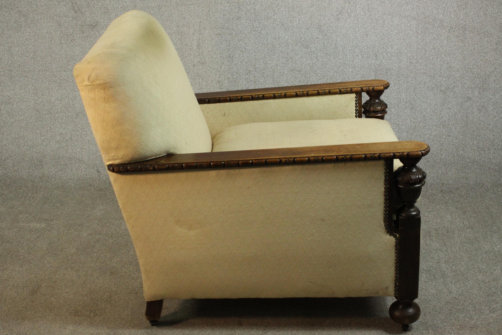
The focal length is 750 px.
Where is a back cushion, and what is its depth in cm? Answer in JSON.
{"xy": [139, 93], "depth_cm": 180.4}
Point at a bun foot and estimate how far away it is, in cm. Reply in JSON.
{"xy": [404, 312], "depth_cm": 192.9}
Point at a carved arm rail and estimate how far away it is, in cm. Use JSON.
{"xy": [280, 156], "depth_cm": 180.7}
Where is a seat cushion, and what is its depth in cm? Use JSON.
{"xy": [302, 133], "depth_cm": 212.7}
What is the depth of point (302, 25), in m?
2.814
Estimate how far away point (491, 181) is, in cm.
277.3
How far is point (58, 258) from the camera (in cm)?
244.6
